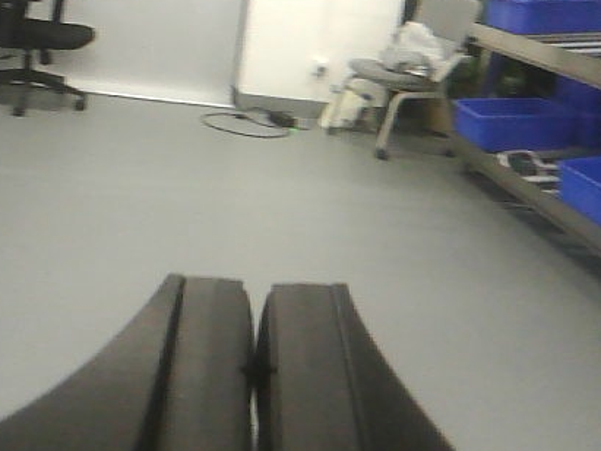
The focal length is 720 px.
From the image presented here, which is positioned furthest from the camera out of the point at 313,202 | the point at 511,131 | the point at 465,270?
the point at 511,131

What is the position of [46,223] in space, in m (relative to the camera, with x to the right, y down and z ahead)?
(-0.818, -0.005, 2.336)

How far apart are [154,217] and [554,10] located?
1.805 metres

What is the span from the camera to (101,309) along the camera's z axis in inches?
75.97

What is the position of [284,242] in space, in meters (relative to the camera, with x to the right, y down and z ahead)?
(-0.055, 0.057, 2.527)

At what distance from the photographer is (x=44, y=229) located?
229.9 cm

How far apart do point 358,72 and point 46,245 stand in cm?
207.2

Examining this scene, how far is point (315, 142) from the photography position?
12.222 feet

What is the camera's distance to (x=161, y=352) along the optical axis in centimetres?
9.5

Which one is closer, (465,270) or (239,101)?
(465,270)

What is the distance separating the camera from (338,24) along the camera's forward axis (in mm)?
4038

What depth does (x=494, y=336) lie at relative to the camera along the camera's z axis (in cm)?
214.9

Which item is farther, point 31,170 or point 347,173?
point 347,173

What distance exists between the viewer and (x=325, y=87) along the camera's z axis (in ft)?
13.603

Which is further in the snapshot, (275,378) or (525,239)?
(525,239)

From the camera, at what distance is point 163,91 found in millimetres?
4047

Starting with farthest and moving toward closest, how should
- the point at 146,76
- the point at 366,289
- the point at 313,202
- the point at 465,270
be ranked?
the point at 146,76 → the point at 313,202 → the point at 465,270 → the point at 366,289

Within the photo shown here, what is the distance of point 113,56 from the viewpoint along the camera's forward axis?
391.4 cm

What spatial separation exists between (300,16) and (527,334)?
93.48 inches

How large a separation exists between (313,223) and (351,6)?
177.4 centimetres

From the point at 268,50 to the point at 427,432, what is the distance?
4.049 metres

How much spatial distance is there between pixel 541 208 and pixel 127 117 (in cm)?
195.9

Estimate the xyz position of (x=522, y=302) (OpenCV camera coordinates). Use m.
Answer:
(0.684, 0.232, 2.394)
